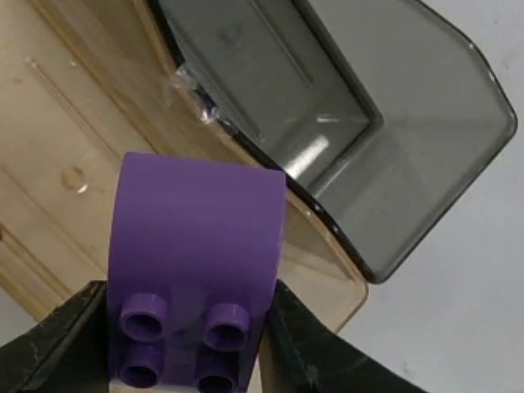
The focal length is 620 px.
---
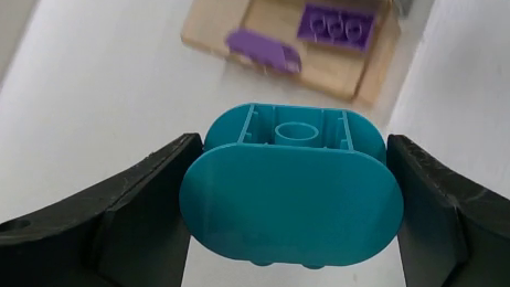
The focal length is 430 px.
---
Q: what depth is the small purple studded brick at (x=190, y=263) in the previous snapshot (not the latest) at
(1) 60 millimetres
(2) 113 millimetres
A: 2
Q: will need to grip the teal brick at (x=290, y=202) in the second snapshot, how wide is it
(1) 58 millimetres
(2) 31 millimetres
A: 1
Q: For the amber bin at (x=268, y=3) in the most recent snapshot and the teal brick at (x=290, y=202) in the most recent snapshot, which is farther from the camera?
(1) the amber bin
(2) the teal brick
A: 1
